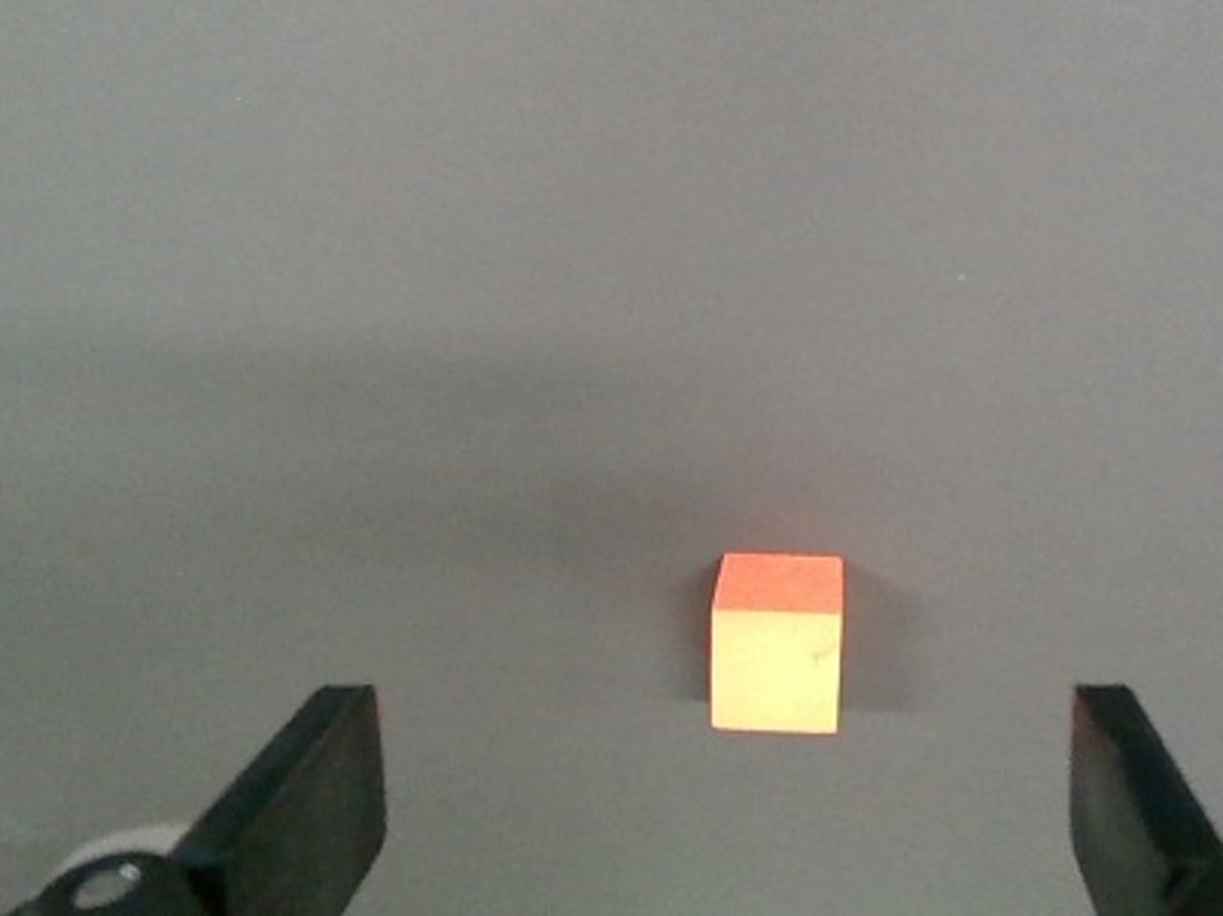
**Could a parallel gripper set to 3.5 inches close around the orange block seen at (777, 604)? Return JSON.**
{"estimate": true}

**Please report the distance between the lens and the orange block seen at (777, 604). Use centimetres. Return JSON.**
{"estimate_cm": 55.2}

